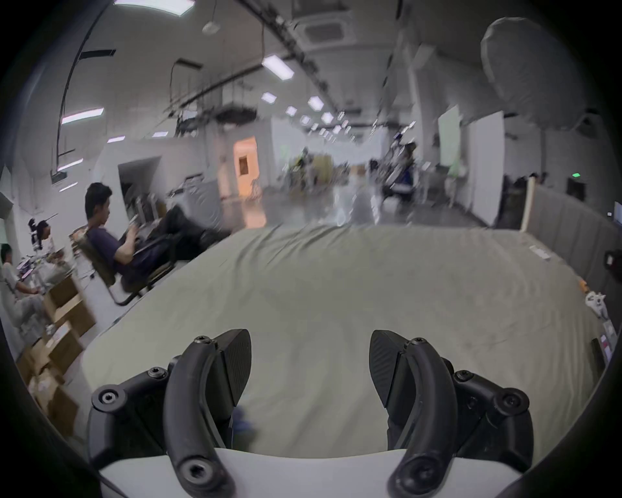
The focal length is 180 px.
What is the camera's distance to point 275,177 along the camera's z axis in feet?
21.609

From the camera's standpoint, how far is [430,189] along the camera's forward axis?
176.49 inches

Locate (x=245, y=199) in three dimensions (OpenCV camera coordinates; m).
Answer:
(-2.271, -1.754, 5.995)

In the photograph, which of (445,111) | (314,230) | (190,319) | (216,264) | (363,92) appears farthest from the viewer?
(363,92)

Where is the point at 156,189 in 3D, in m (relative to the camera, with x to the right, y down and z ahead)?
(-5.307, -2.067, 4.641)

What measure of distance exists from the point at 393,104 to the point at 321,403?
8.139 metres

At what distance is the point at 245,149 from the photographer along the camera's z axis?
634.3 cm

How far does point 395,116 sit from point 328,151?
3.031 meters

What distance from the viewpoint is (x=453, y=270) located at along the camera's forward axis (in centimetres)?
53.3

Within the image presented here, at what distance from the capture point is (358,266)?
0.633 m

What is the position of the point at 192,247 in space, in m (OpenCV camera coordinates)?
(-0.844, -0.019, 1.146)

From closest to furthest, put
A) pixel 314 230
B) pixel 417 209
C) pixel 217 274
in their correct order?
pixel 217 274 < pixel 314 230 < pixel 417 209

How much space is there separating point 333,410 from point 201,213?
248.6 centimetres

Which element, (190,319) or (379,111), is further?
(379,111)

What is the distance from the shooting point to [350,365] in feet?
0.999

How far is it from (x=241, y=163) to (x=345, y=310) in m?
7.660

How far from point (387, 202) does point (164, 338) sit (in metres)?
3.384

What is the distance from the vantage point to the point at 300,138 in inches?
250.31

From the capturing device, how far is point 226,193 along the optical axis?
22.051 feet

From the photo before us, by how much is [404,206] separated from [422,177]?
133.3cm

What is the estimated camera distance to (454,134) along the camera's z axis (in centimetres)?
249.8

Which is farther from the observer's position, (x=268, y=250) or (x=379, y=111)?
(x=379, y=111)

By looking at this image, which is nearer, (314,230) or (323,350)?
(323,350)
